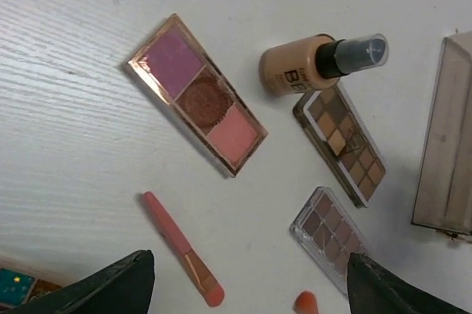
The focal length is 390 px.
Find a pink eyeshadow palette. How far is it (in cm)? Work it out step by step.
Position in the image: (172, 63)
Edge pixels: (149, 39), (250, 154)
Span in the image = sqrt((250 - 149)^2 + (154 - 39)^2) = 153 px
True span: about 10.2 cm
Distance from the camera = focal length * true span / span in the image = 390 * 10.2 / 153 = 26.0 cm
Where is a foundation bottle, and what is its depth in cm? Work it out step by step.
Position in the image: (311, 63)
Edge pixels: (318, 35), (330, 86)
Span in the image = sqrt((330 - 318)^2 + (86 - 35)^2) = 52 px
True span: about 3.4 cm
Distance from the camera = focal length * true span / span in the image = 390 * 3.4 / 52 = 25.5 cm
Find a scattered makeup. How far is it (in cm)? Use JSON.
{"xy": [326, 113], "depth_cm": 34.1}
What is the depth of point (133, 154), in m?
0.246
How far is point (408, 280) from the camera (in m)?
0.472
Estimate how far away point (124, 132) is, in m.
0.241
